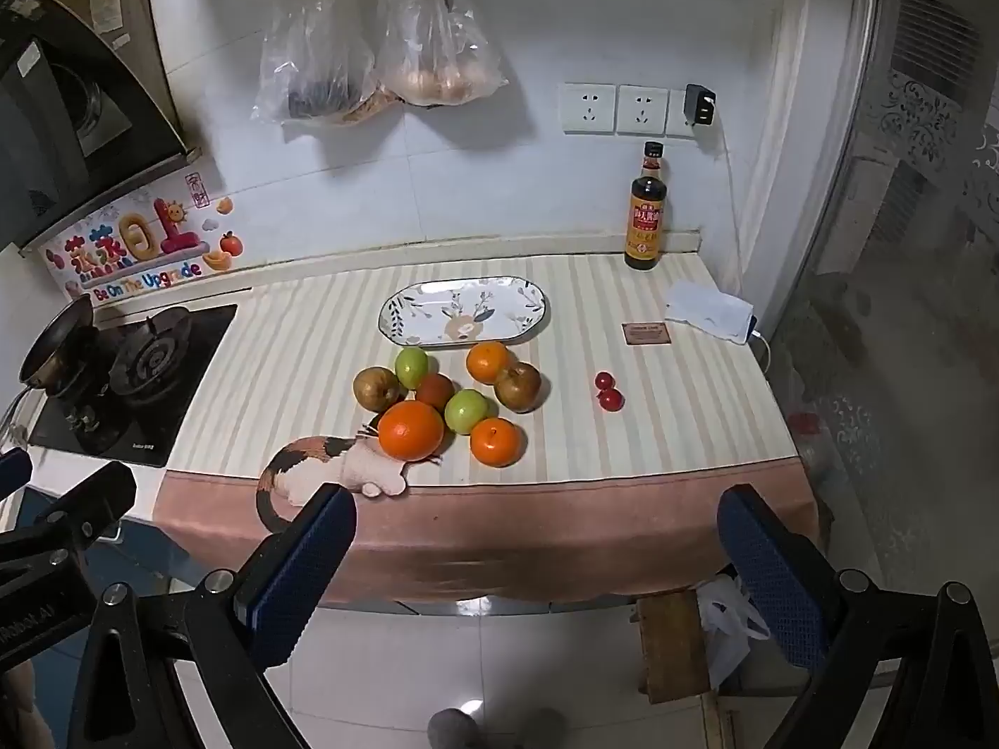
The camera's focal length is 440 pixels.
**Question:** Depth to the sauce bottle seen at (x=646, y=193), please. Roughly is fine.
**Answer:** 692 millimeters

**Question:** How long is the oval white patterned ceramic dish seen at (x=467, y=311), as best you can tell? Roughly is fine.
**Answer:** 281 millimeters

